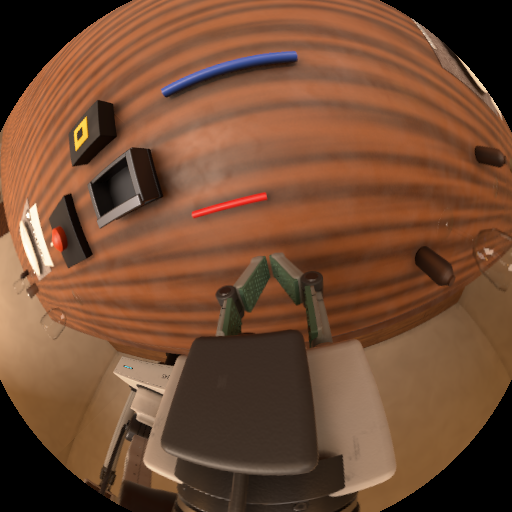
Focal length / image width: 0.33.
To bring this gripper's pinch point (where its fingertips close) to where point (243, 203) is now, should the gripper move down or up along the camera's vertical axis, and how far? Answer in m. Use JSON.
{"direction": "up", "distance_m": 0.071}

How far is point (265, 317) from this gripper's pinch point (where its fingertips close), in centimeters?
14.5

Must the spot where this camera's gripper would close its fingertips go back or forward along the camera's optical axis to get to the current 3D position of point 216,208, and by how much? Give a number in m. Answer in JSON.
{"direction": "forward", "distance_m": 0.029}

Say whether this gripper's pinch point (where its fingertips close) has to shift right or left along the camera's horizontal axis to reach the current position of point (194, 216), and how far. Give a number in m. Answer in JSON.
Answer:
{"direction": "left", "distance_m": 0.086}

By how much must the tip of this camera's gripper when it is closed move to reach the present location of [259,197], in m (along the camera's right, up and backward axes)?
(-0.009, 0.076, -0.021)

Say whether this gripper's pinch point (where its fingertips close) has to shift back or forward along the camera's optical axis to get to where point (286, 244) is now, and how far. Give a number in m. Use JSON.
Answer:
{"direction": "forward", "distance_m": 0.054}

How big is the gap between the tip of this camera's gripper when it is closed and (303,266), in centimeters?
8.4

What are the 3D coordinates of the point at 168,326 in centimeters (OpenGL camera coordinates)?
(-18.4, -14.9, -30.8)

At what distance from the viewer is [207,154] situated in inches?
6.51

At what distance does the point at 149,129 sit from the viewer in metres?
0.147

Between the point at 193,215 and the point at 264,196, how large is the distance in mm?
86

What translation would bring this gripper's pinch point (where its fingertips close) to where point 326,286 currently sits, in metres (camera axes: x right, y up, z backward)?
(0.092, -0.032, -0.080)

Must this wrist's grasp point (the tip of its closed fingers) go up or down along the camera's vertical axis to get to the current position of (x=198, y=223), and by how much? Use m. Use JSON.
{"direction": "up", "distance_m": 0.054}

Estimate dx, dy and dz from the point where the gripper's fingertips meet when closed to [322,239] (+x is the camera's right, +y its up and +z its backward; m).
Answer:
(0.071, 0.034, -0.048)

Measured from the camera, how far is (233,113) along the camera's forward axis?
0.466ft

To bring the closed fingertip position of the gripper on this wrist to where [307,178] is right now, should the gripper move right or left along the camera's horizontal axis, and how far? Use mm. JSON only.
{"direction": "right", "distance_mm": 45}

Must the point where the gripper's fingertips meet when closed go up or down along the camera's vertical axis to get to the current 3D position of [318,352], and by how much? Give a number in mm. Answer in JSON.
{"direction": "down", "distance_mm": 21}

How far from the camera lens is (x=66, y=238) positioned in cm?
19.5
